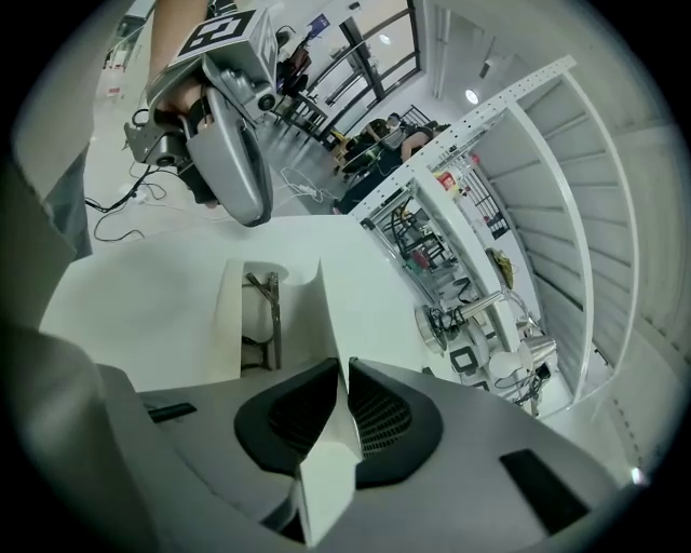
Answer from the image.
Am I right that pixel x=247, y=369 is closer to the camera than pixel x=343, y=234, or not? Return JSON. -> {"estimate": true}
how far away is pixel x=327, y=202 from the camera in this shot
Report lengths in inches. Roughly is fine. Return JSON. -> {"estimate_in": 69}
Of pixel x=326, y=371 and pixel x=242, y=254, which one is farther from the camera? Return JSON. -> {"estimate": "pixel x=242, y=254"}
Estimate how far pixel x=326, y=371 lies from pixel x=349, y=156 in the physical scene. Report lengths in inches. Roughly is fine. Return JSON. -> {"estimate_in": 136}
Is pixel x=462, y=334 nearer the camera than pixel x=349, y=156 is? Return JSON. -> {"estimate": true}
